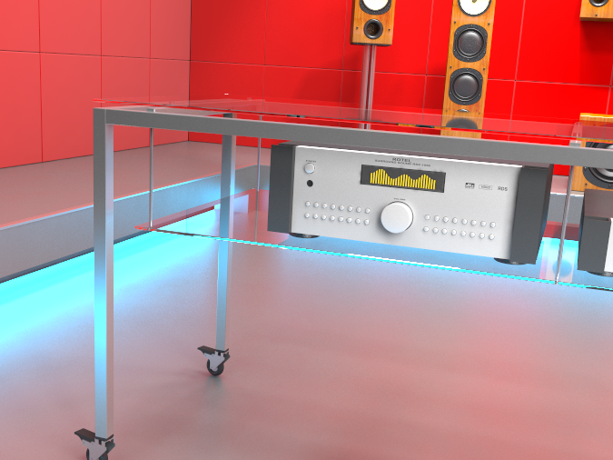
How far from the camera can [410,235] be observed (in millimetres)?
1267

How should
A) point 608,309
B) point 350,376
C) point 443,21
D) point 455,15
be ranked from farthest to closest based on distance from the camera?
1. point 443,21
2. point 455,15
3. point 608,309
4. point 350,376

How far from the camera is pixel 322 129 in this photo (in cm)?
124

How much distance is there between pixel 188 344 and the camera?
222cm

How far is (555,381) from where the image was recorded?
209cm

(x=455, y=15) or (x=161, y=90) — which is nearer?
(x=455, y=15)

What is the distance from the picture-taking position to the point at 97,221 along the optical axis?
1.40 metres

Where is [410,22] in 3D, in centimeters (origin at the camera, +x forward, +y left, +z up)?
(463, -59, 118)

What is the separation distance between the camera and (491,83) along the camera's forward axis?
4.54 m

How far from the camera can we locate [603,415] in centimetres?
189

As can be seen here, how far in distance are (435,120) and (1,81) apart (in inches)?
106

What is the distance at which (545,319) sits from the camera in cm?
264

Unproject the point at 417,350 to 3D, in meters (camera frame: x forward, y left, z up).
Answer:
(2.27, -0.31, -0.34)

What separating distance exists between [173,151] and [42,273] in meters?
1.85

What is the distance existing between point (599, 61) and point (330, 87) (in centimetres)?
152

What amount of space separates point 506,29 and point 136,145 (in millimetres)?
2160

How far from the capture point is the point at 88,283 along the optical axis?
2.75 m

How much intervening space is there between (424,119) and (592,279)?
1.21 ft

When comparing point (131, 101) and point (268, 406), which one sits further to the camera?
point (268, 406)

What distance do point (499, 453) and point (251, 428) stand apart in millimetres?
527

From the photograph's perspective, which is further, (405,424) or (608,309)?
(608,309)

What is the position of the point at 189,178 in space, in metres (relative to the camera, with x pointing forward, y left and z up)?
(3.57, 0.52, 0.23)

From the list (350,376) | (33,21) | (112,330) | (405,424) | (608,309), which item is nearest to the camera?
(112,330)
